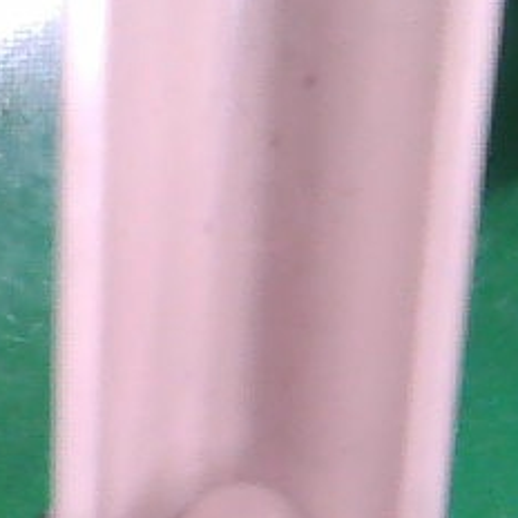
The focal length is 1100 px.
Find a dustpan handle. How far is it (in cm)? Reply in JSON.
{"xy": [269, 260], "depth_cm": 11.2}
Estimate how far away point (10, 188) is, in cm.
17.5
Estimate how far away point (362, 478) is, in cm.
10.4
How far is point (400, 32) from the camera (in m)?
0.108
